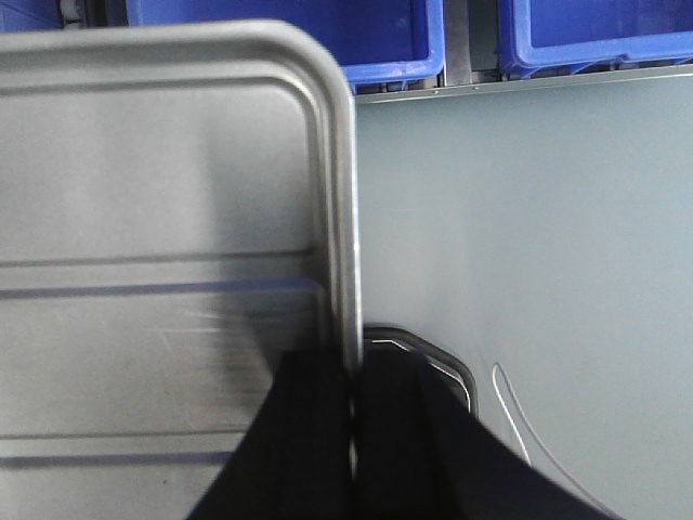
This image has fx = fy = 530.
The point at (28, 184) appears at a camera distance of 122 mm.
The camera sees the point at (413, 235) at a depth of 950 mm.
Looking through the camera, the point at (352, 276) is about 117 mm away.
The distance between the lens and the point at (588, 131) is 913 mm.
